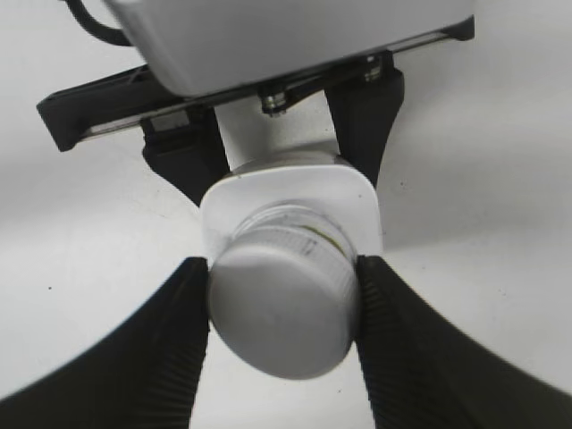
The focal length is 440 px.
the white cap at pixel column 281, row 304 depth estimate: 4.1 inches
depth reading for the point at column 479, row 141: 8.6 inches
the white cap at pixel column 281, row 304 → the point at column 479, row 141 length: 6.3 inches
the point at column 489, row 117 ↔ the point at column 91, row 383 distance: 8.2 inches
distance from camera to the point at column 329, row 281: 3.9 inches
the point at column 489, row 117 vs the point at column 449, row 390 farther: The point at column 489, row 117
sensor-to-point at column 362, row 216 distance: 5.4 inches
